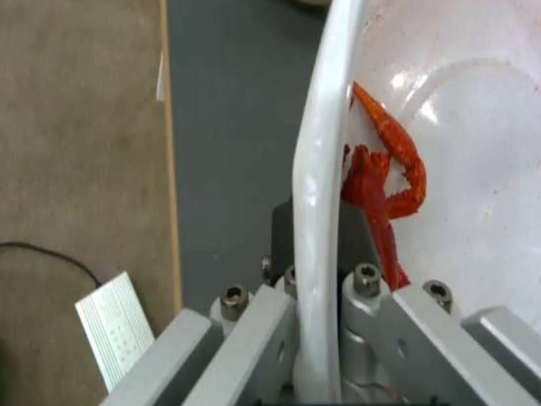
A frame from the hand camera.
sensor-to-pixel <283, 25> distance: 39 centimetres.
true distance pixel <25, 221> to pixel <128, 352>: 40 centimetres.
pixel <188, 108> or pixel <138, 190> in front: Pixel <188, 108>.
